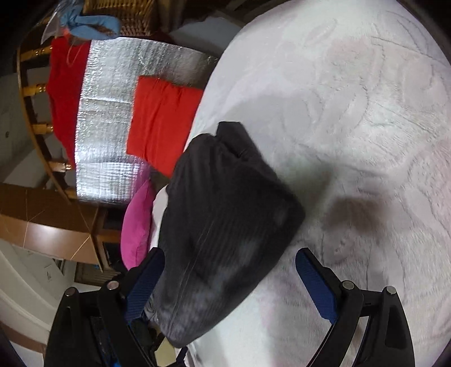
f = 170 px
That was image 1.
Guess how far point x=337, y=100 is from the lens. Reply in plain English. 10.0 cm, roughly.
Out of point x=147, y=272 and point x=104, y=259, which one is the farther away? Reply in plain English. Point x=104, y=259 is the farther one.
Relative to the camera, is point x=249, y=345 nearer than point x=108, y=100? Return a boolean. true
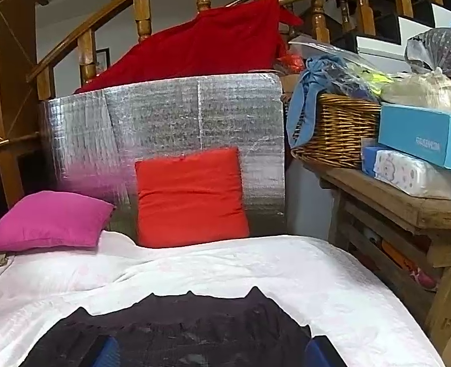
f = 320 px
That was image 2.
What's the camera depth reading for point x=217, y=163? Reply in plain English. 123.3 cm from the camera.
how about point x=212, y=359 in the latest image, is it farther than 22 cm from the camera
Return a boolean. true
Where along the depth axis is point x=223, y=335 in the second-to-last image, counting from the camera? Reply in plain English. 17.8 cm or so.
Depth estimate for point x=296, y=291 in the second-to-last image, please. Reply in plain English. Somewhere near 11.3 cm.
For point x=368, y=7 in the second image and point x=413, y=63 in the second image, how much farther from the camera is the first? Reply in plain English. Point x=368, y=7 in the second image is 25.5 cm farther back.
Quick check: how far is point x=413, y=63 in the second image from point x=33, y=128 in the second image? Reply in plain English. Estimated: 157.0 cm.
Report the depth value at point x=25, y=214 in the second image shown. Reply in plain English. Approximately 84.0 cm.
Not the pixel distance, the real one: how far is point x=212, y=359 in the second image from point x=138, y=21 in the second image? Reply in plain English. Around 129.1 cm, point to point.
